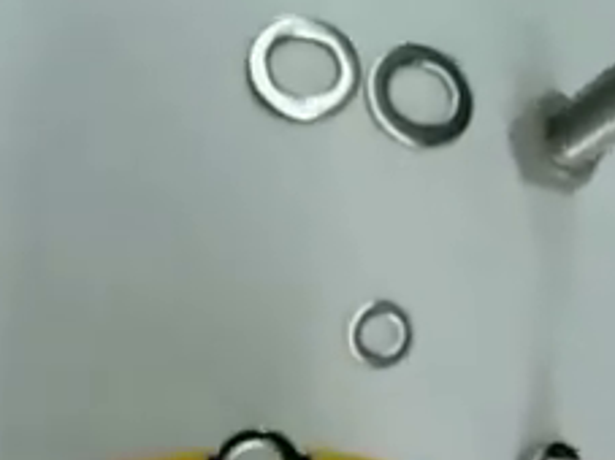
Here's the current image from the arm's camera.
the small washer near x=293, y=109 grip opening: 1.4 inches
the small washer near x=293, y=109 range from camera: 6.7 inches
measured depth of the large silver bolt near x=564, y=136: 5.9 inches
